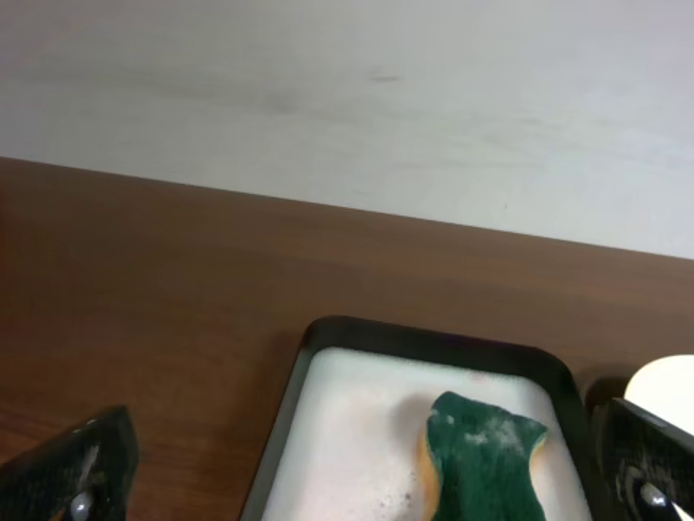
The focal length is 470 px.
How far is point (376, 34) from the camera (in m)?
0.504
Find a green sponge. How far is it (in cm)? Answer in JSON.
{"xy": [477, 443], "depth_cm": 26.4}
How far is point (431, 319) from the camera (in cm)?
41.1
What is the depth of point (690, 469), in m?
0.069
